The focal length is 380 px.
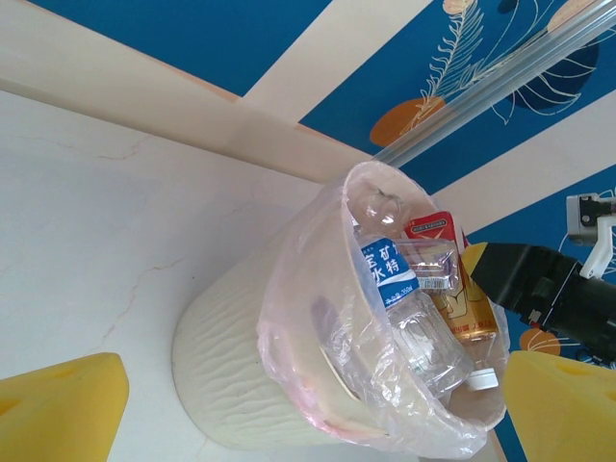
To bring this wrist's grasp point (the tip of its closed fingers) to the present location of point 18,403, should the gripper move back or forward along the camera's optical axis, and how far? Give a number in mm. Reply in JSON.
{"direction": "back", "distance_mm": 25}

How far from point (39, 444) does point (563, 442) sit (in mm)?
98

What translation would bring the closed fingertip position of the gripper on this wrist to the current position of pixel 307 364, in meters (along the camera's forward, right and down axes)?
(0.182, -0.002, 0.063)

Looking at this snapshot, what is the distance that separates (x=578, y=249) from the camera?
0.622 m

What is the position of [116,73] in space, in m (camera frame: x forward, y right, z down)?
(0.487, -0.249, -0.204)

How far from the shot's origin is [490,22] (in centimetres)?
59.0

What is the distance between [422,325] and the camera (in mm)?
297

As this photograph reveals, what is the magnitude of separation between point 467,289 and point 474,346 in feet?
0.200

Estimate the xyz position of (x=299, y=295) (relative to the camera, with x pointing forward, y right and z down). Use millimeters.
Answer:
(277, -7, 48)

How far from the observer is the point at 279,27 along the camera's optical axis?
494mm

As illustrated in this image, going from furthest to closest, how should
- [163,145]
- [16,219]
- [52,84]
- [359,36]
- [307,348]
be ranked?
[163,145] > [359,36] > [52,84] > [16,219] > [307,348]

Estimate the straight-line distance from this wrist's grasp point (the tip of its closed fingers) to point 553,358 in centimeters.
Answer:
5.5

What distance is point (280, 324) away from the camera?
28.5 centimetres

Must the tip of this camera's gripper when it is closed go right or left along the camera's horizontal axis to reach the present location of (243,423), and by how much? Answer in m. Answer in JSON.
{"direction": "left", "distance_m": 0.066}

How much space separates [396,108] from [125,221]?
516 millimetres

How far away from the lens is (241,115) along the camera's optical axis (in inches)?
24.52

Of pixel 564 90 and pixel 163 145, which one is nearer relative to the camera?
pixel 163 145

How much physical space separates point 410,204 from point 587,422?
39.7 cm

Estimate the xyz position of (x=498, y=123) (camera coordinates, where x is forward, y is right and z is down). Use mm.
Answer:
(725, 365, -206)

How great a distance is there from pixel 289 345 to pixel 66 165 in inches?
15.03

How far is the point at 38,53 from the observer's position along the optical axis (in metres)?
0.435

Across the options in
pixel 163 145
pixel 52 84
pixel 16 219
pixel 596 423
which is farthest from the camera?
pixel 163 145

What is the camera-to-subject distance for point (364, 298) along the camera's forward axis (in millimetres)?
248

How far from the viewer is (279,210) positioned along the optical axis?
2.412 feet

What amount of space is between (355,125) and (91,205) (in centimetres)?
48.2

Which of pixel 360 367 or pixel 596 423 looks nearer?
pixel 596 423

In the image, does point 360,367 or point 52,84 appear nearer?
point 360,367
